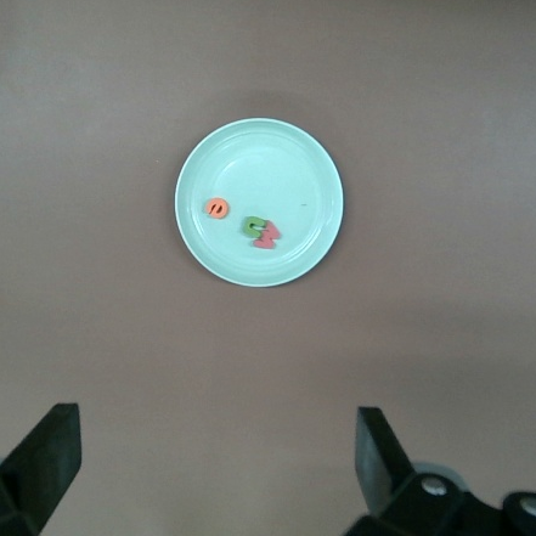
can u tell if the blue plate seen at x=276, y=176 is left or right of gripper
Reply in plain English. Relative to my fingers, the blue plate seen at x=276, y=176 is on my right.
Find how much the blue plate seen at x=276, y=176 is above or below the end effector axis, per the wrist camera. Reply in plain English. The TCP, moving up or down in the tool frame to center on the blue plate seen at x=276, y=176, needs to go 9.6 cm up.
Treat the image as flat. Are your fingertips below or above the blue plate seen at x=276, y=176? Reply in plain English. In the image, the fingertips are below the blue plate seen at x=276, y=176.
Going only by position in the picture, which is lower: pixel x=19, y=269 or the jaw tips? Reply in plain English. The jaw tips are lower in the picture.
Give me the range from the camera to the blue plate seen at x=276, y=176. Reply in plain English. Along the camera's viewing axis, the blue plate seen at x=276, y=176 is 57.0 cm out.
